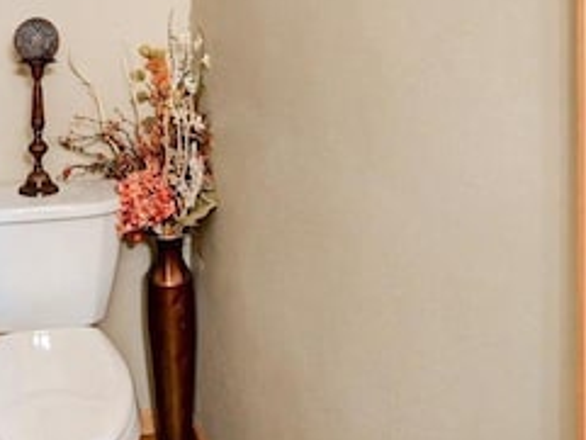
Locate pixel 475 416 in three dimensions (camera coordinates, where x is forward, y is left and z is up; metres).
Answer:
(0.98, -0.21, -0.24)

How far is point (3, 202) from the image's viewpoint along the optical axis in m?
1.71

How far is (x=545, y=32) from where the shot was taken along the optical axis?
819 mm

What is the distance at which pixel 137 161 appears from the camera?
6.44 ft

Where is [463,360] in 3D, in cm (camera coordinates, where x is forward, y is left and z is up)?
(99, -20, -17)

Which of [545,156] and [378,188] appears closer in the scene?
[545,156]

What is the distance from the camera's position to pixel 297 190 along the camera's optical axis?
1403 mm

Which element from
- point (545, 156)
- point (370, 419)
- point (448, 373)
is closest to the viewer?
point (545, 156)

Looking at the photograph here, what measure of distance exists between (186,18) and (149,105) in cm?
29

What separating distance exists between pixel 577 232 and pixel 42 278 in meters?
1.33

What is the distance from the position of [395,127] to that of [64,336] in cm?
107

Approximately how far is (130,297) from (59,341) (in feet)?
1.41

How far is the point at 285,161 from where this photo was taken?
1.45 m

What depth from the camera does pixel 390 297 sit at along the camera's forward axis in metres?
1.13

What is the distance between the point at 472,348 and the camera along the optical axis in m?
0.97

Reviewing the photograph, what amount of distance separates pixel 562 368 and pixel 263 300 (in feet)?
2.70

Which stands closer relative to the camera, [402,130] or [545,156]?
[545,156]

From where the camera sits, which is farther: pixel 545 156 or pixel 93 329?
pixel 93 329

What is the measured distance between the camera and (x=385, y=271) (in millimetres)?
1131

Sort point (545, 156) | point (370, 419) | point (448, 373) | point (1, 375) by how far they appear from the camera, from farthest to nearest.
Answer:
point (1, 375) > point (370, 419) > point (448, 373) > point (545, 156)

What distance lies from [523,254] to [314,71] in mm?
567

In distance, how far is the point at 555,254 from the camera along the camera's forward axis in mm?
841

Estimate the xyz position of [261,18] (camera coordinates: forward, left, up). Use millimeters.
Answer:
(1522, 75, 446)
